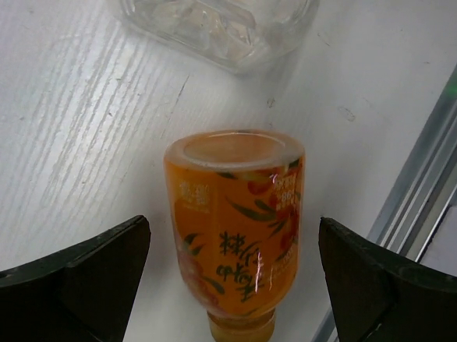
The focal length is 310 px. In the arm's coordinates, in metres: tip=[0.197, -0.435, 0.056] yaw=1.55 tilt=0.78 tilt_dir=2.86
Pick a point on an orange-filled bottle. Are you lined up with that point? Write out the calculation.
Orange-filled bottle: at (235, 181)
Spot straight below the gripper: (232, 224)
Error right in the picture ≈ -0.006 m
Error up in the picture ≈ 0.025 m
Picture right, in the arm's axes = (cos(yaw), sin(yaw)) = (cos(1.55), sin(1.55)) = (0.021, 1.000)
Picture up, in the arm's axes = (-sin(yaw), cos(yaw)) = (-1.000, 0.021)
Move = error right * picture right + error up * picture up = -0.006 * (0.021, 1.000) + 0.025 * (-1.000, 0.021) = (-0.025, -0.005) m
New position = tip + move = (0.197, -0.435) + (-0.025, -0.005) = (0.172, -0.440) m
Length of the move = sqrt((-0.025)^2 + (-0.005)^2) = 0.025 m
Lined up (within 0.02 m)? 0.025 >= 0.02, so no
